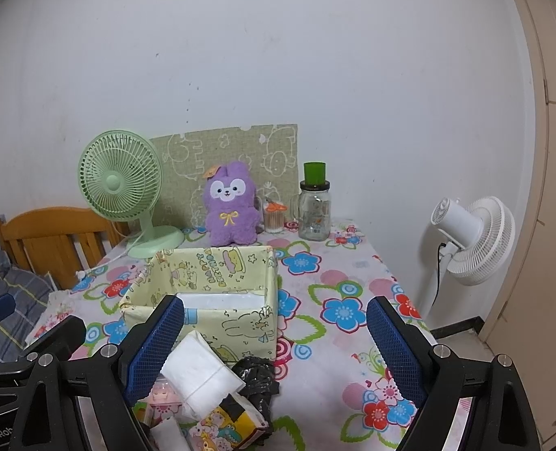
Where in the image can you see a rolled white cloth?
(173, 445)

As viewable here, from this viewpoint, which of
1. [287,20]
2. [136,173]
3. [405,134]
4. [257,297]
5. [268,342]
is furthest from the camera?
[405,134]

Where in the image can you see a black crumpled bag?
[256, 378]

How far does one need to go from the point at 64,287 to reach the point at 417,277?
4.884ft

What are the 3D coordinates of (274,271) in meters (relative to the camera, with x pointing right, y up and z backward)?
(-0.005, -0.064, -0.339)

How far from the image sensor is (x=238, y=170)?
647mm

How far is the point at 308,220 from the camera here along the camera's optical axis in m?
0.599

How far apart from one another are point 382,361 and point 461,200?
2.468 ft

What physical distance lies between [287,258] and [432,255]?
623 millimetres

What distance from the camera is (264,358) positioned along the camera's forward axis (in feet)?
0.916

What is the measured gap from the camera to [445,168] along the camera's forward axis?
0.689 meters

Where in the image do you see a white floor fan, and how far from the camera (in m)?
(475,236), 0.557 m

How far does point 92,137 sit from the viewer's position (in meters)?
0.609

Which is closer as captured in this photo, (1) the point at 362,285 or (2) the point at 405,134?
(1) the point at 362,285

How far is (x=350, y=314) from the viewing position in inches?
14.48

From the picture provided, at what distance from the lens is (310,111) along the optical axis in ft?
2.059

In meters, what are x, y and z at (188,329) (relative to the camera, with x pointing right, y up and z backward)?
(-0.104, -0.121, -0.260)

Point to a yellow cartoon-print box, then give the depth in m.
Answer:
[235, 317], 0.254 m

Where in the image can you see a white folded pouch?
(199, 372)

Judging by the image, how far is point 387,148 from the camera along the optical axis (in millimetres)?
668

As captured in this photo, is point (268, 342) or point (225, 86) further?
point (225, 86)

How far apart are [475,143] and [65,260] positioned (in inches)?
64.25

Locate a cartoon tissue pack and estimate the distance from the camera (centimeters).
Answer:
(228, 430), 16.8 centimeters
